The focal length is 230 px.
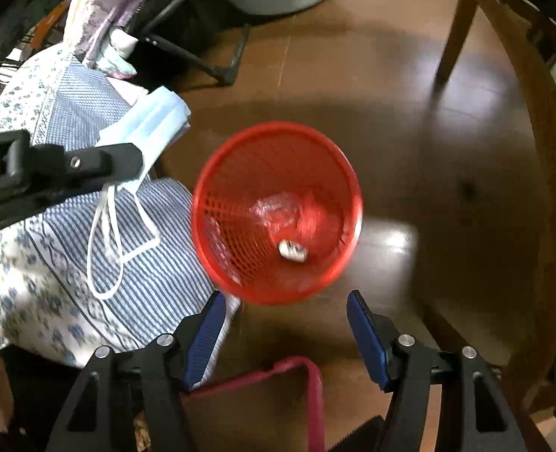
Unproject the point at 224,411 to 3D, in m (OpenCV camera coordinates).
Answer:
(-0.155, 0.506, 0.471)

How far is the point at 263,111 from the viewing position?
1.550ft

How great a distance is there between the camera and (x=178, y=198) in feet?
0.989

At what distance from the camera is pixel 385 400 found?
342mm

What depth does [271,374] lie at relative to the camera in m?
0.408

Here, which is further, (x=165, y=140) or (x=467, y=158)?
(x=467, y=158)

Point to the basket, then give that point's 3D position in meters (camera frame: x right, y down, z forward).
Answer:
[226, 160], at (-0.068, -0.086, 0.292)

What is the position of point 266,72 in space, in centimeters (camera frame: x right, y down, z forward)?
(-3.1, -37.7, 47.7)

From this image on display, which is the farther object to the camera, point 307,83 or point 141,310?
point 307,83

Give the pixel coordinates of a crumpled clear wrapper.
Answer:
(275, 211)

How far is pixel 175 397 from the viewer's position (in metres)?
0.047

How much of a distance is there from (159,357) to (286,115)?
19.08 inches

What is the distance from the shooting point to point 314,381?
311mm

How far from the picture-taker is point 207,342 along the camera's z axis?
0.084 m

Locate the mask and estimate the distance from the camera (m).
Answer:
(155, 119), 0.109 m

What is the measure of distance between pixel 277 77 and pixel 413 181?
0.382 meters

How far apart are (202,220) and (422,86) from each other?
50.4cm

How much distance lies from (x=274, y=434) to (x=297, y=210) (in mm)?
576

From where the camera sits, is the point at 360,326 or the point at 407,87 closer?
the point at 360,326

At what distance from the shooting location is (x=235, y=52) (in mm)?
503
